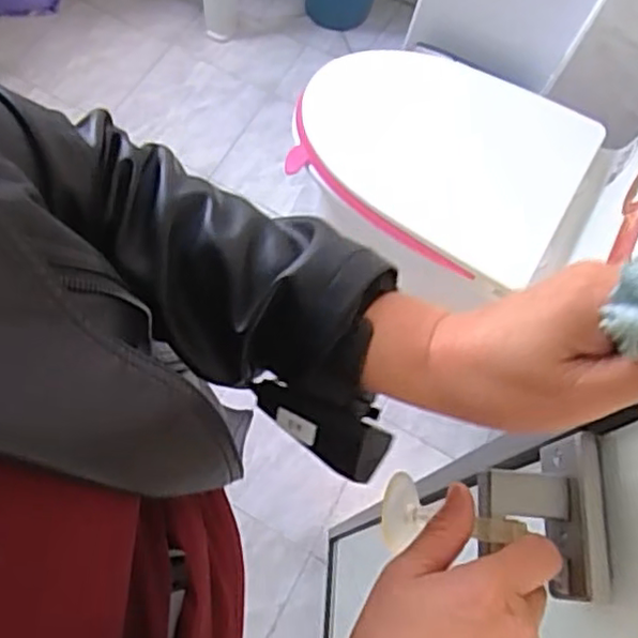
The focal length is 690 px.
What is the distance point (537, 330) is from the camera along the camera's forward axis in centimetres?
29.3

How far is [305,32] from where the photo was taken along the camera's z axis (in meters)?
1.705

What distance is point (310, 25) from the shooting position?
170.9 centimetres

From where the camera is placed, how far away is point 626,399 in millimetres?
283

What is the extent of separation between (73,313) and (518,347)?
180 millimetres

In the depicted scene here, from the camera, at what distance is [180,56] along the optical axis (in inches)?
63.88

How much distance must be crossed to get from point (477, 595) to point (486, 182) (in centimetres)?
102.1

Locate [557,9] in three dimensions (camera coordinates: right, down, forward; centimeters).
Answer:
(45.4, -59.5, 133.0)

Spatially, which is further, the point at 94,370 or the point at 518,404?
the point at 518,404

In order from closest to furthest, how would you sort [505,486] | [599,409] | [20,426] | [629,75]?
[20,426]
[599,409]
[505,486]
[629,75]

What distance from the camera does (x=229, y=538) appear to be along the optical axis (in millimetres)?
470

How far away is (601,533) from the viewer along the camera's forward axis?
36.9 cm

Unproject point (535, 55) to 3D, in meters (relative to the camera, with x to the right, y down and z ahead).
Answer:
(0.448, -0.551, 1.447)

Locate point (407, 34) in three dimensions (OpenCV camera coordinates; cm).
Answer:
(21.6, -70.1, 167.9)

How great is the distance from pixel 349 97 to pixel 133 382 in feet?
3.591

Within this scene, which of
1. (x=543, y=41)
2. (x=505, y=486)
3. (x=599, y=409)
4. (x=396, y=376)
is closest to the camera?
(x=599, y=409)

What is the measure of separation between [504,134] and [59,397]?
3.745ft

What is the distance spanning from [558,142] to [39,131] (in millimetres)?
1067

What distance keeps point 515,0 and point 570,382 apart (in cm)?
132.8

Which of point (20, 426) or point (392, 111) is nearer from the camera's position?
point (20, 426)

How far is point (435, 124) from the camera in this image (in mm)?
1246

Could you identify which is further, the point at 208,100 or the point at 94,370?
the point at 208,100

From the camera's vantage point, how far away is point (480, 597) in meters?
0.334
